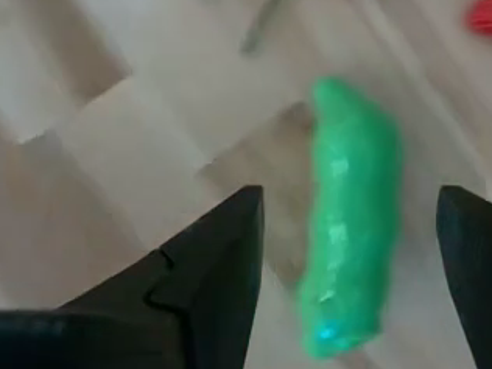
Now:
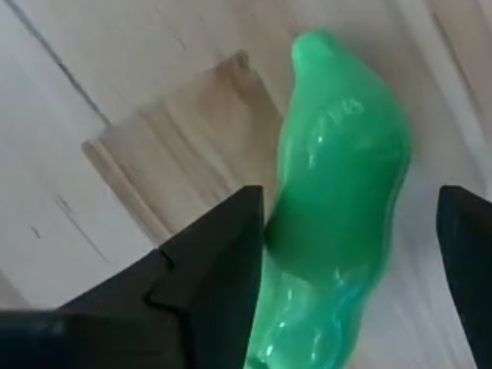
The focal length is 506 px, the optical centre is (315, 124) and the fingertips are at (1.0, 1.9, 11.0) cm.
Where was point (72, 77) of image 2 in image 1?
[191, 125]
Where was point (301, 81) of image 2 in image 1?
[322, 113]
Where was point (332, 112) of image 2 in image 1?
[346, 133]
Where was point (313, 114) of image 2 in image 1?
[333, 135]
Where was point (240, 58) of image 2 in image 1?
[298, 106]
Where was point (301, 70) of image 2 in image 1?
[321, 105]
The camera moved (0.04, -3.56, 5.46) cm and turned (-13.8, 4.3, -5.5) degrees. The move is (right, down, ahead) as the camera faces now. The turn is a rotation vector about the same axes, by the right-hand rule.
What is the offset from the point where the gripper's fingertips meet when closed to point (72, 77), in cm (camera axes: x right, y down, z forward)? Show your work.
Same point in image 1: (191, 125)
Lens distortion: small
With the camera's turn undone = (191, 125) rotated by (13.8, -4.3, 5.5) degrees = (152, -15)
Parallax in y = -15 - 77 = -92 px
Pixels from centre = -15 - 124 = -139 px
Depth = (focal length × move down - pixels from centre × move ahead) / parallax = (506 × (-3.56) - (-139) × 5.46) / (-92) = (-1801.36 - (-758.94)) / (-92) = -1042.42 / (-92) = 11.3 cm
Right of the camera = (x - centre x) × depth / focal length = (72 - 315) × 11.3 / 506 = -5.4 cm
Down from the camera = (y - centre y) × depth / focal length = (77 - 124) × 11.3 / 506 = -1.0 cm
From the fingertips = (right, down, depth) - fingertips = (-5.4, -1.0, 11.3) - (1.0, 1.9, 11.0) = (-6.4, -2.9, 0.3) cm
Is that point where the fingertips would close? no
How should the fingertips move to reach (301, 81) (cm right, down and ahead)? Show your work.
Same point in image 1: (322, 113)
Lens distortion: small
With the camera's turn undone = (322, 113) rotated by (13.8, -4.3, 5.5) degrees = (291, -13)
Parallax in y = -13 - 81 = -94 px
Pixels from centre = -13 - 124 = -137 px
Depth = (focal length × move down - pixels from centre × move ahead) / parallax = (506 × (-3.56) - (-137) × 5.46) / (-94) = (-1801.36 - (-748.02)) / (-94) = -1053.34 / (-94) = 11.2 cm
Right of the camera = (x - centre x) × depth / focal length = (301 - 315) × 11.2 / 506 = -0.3 cm
Down from the camera = (y - centre y) × depth / focal length = (81 - 124) × 11.2 / 506 = -1.0 cm
From the fingertips = (right, down, depth) - fingertips = (-0.3, -1.0, 11.2) - (1.0, 1.9, 11.0) = (-1.3, -2.9, 0.2) cm
Is that point where the fingertips would close? no
